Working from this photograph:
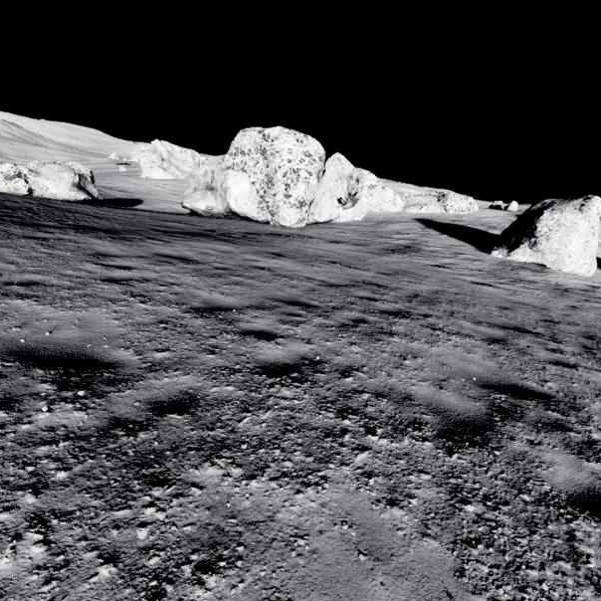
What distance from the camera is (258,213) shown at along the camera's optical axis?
25637mm

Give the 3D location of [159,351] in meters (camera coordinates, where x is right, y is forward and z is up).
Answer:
(-1.71, 3.90, -0.62)

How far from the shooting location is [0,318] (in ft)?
13.1

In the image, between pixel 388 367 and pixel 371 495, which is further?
pixel 388 367

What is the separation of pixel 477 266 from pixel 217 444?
1934cm

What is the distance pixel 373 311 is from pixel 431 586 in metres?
5.52

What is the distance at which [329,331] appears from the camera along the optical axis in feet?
18.2

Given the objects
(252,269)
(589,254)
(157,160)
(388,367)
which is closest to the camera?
(388,367)

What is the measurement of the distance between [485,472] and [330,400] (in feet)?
5.11

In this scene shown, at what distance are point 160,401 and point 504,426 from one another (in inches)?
149

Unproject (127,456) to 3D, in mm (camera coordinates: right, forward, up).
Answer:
(-1285, 2404, -1156)

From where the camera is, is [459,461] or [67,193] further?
[67,193]

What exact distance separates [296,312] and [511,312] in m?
7.43

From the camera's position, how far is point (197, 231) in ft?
49.6

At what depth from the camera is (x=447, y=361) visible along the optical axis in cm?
519

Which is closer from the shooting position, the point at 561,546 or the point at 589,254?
the point at 561,546

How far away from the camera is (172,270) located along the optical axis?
752 cm

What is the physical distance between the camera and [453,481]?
2733 millimetres

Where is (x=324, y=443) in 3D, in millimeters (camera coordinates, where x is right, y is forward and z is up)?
(221, 2897, -1286)

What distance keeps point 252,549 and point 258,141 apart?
26036 mm

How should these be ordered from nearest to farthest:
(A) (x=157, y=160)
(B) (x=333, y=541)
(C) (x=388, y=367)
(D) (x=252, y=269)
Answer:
(B) (x=333, y=541), (C) (x=388, y=367), (D) (x=252, y=269), (A) (x=157, y=160)

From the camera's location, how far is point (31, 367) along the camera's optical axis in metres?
3.19

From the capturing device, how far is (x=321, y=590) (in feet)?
5.88
